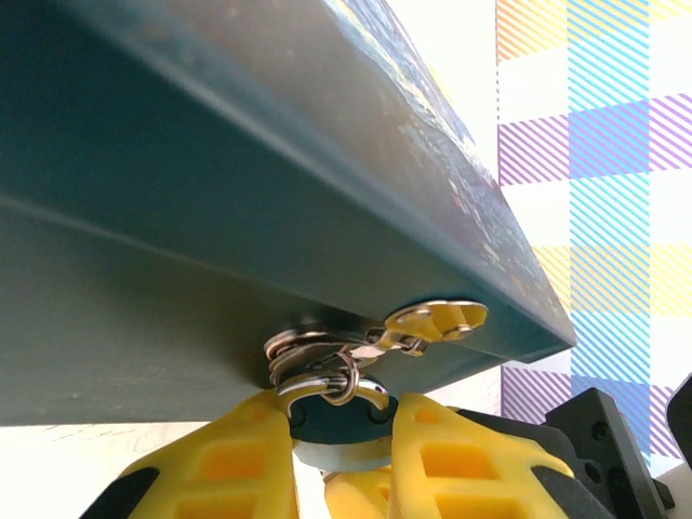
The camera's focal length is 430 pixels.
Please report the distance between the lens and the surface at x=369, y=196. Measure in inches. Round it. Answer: 2
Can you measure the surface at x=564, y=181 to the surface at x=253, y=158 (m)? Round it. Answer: 0.62
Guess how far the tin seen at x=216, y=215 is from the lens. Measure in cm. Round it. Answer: 4
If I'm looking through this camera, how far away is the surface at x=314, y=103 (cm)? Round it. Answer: 5
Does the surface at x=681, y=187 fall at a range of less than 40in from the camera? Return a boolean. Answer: true
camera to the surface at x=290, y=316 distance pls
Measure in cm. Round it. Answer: 8
